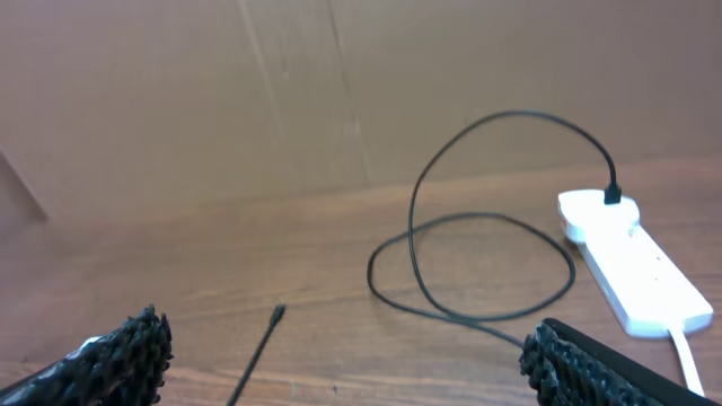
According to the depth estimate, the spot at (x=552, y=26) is 49.6 cm from the camera.
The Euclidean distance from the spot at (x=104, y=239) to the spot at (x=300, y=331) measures 55.9 cm.
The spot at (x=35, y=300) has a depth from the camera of 59.2 cm.
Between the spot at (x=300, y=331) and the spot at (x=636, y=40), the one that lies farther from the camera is the spot at (x=636, y=40).
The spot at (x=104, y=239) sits 73.3 cm from the camera.
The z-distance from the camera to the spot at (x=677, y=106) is 51.0 cm.
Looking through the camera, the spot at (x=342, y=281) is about 46.1 cm away.
